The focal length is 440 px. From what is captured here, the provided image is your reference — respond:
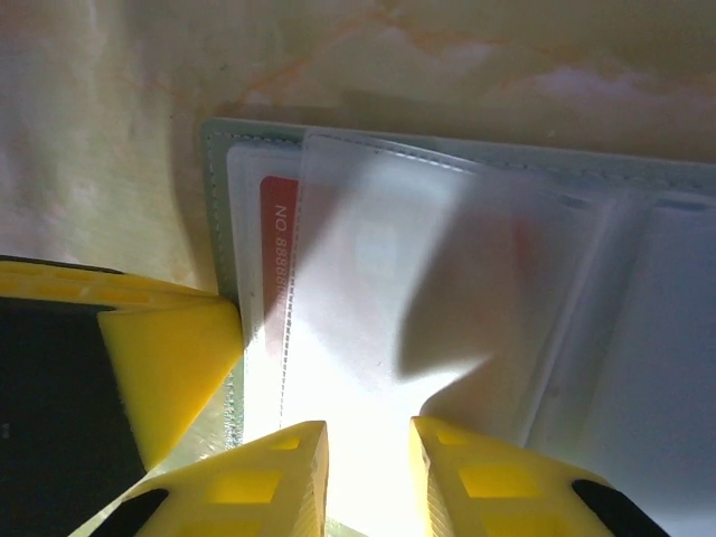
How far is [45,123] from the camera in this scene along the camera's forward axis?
0.141m

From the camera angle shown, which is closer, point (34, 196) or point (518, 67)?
point (518, 67)

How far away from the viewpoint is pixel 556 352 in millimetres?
79

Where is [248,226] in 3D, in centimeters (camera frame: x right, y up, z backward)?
(-2.7, 1.0, -10.6)

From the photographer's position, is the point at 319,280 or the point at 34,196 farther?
the point at 34,196

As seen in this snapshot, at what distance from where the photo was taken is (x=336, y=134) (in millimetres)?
89

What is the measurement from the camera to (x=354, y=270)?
0.093 metres

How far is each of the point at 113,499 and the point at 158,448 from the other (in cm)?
1.2

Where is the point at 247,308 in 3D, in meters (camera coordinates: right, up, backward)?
(-0.030, -0.010, -0.114)

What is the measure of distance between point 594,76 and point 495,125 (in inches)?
0.64

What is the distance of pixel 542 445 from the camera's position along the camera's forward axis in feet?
0.284

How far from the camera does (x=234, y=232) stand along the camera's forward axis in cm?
10.9

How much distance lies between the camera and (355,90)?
8.6 cm

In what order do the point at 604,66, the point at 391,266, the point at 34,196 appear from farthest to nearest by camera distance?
the point at 34,196 → the point at 391,266 → the point at 604,66

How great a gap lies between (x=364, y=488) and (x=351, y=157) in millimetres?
87

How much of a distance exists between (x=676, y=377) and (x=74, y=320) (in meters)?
0.105

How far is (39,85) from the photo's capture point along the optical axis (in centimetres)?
13.6

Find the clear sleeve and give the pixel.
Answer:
(448,292)
